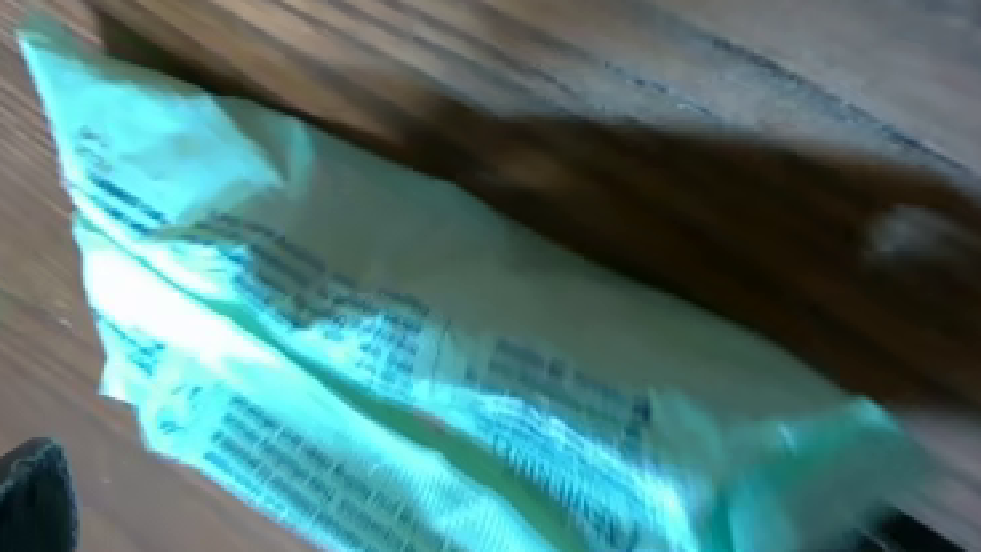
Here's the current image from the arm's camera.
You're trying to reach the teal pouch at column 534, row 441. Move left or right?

Right.

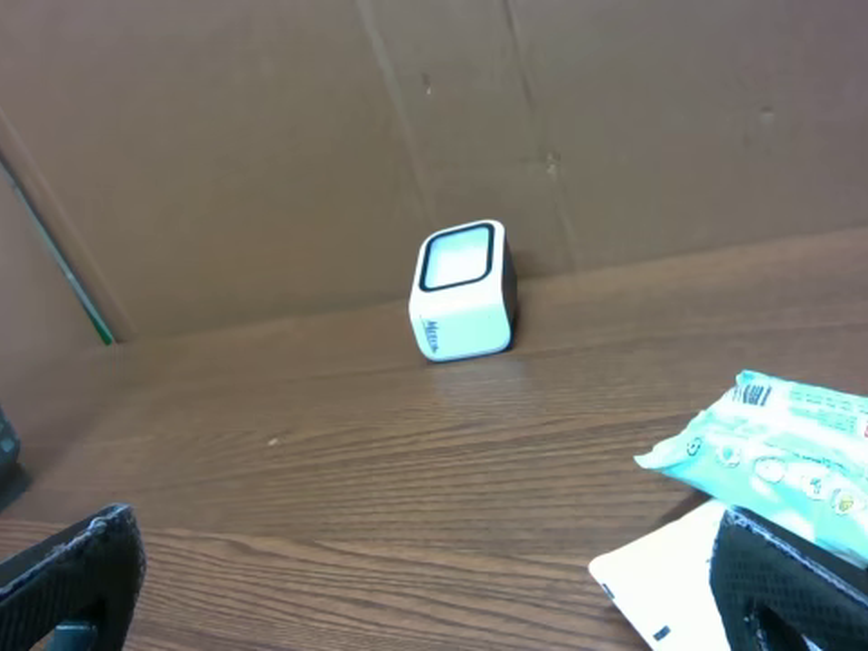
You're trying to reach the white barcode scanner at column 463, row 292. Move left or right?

Right.

